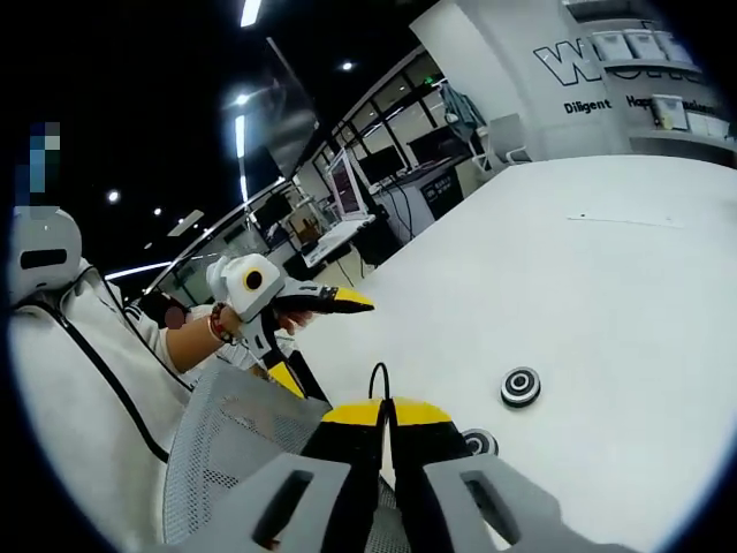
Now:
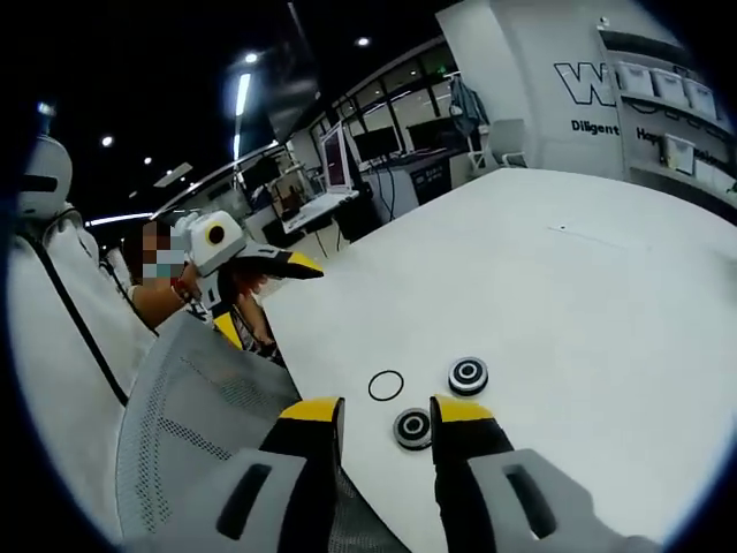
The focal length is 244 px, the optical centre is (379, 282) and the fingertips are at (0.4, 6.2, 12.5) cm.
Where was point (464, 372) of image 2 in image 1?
[516, 384]
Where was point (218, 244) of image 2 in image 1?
[257, 289]
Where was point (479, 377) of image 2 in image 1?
[532, 386]
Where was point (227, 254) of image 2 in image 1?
[267, 296]
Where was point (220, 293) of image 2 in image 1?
[267, 339]
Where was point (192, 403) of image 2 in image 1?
[240, 451]
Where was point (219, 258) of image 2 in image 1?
[260, 302]
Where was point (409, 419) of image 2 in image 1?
[468, 441]
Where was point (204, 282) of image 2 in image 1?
[248, 329]
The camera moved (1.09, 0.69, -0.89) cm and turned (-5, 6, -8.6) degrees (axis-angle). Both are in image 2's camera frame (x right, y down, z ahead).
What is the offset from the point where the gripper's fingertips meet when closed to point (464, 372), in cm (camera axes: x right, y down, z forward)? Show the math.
Match in image 1: (516, 384)
Lens distortion: too large to triangulate
Depth ~ 23.3 cm
Right of the camera ~ 9.0 cm
Down from the camera ~ 9.5 cm
Offset = (right, down, depth) - fingertips = (9.0, 9.5, 23.3) - (0.4, 6.2, 12.5) = (8.6, 3.3, 10.8) cm
Would the fingertips close on that exact spot? no
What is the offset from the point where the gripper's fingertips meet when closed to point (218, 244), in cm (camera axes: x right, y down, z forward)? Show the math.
Match in image 1: (257, 289)
Lens distortion: too large to triangulate
Depth ~ 25.2 cm
Right of the camera ~ -19.9 cm
Down from the camera ~ -4.7 cm
Offset = (right, down, depth) - fingertips = (-19.9, -4.7, 25.2) - (0.4, 6.2, 12.5) = (-20.3, -10.9, 12.7) cm
Would the fingertips close on that exact spot? no
